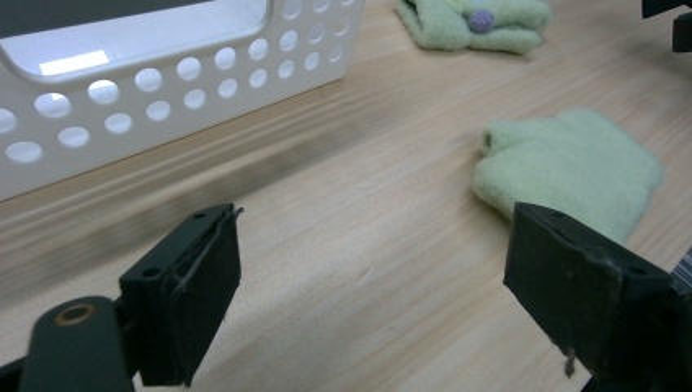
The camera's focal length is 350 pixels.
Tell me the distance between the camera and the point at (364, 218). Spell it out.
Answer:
fifteen centimetres
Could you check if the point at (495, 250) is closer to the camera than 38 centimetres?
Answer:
yes
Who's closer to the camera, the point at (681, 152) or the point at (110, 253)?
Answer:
the point at (110, 253)
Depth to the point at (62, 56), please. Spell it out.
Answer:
seventeen centimetres
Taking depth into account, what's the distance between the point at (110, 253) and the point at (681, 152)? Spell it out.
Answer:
thirty-three centimetres
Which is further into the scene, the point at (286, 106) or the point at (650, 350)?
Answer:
the point at (286, 106)
